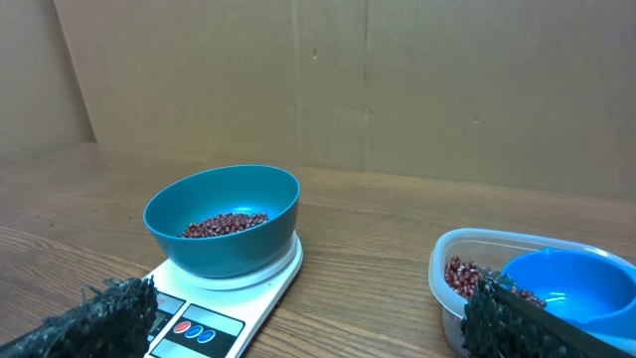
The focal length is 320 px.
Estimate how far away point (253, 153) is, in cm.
75.0
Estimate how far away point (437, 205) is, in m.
0.515
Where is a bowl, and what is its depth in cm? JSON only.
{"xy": [248, 189], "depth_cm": 43.4}
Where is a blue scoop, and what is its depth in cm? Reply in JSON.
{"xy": [583, 284], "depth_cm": 27.5}
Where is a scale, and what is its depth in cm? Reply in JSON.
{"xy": [215, 311], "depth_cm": 31.1}
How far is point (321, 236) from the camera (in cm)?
45.6
